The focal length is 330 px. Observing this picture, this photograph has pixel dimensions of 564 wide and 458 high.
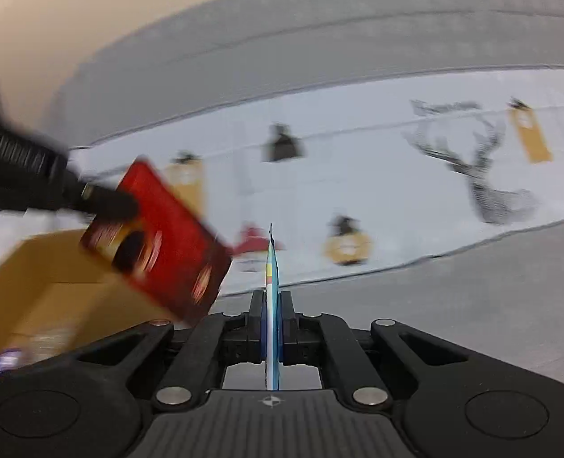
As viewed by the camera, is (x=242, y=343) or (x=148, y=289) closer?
(x=242, y=343)

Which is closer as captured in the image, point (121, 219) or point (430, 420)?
point (430, 420)

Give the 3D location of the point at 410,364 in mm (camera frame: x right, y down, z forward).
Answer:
(30, 31, 68)

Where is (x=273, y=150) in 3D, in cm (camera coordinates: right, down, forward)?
(-1.4, -12.6, 52.2)

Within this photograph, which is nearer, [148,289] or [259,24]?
[148,289]

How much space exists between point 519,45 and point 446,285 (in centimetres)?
53.6

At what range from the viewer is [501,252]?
0.38 m

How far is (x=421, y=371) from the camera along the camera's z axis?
64mm

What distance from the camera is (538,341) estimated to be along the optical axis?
253mm

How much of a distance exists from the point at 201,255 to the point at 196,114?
15.75 inches

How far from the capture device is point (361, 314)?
0.37 meters

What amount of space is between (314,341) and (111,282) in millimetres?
290

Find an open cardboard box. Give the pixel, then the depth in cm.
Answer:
[39,283], 47.1 cm

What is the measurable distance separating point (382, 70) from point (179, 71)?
1.248 feet

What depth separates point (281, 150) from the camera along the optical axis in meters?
0.52

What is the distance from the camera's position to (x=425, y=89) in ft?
1.66

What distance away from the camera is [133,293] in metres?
0.34

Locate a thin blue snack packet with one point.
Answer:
(273, 278)

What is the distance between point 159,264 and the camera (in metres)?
0.21
